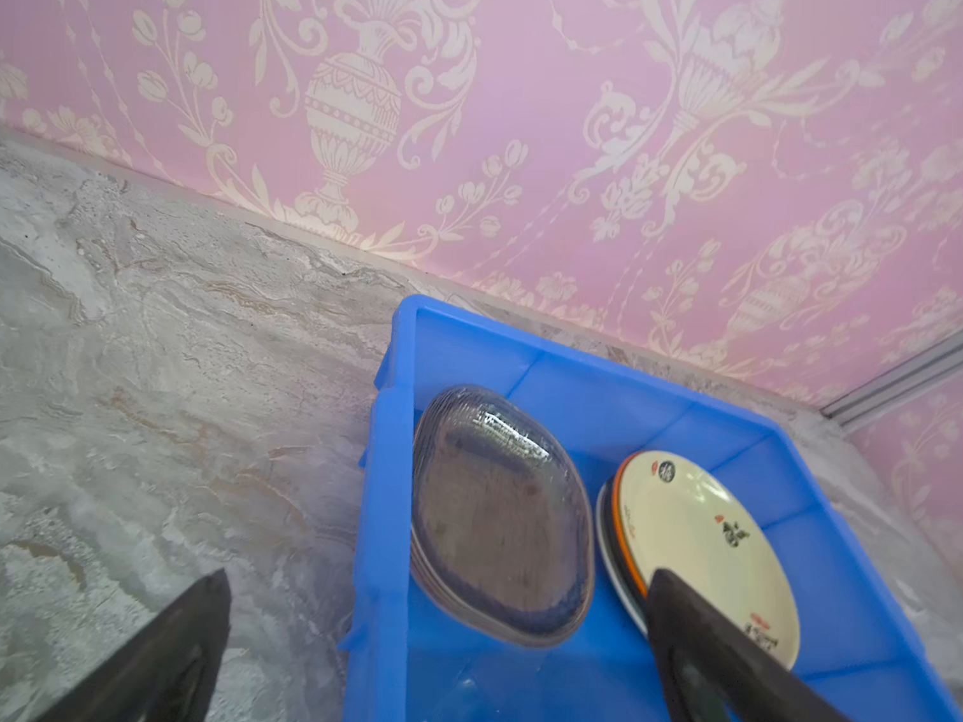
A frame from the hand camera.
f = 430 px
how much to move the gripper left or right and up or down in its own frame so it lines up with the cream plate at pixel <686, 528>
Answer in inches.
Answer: right by 7.9 and down by 7.4
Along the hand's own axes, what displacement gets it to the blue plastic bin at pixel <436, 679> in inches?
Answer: left by 0.0, down by 6.5 and forward by 2.7
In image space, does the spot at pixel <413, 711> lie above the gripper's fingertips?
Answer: no
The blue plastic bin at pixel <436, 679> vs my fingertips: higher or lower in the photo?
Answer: lower
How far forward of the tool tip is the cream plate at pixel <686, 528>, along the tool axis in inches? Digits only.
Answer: 7.3
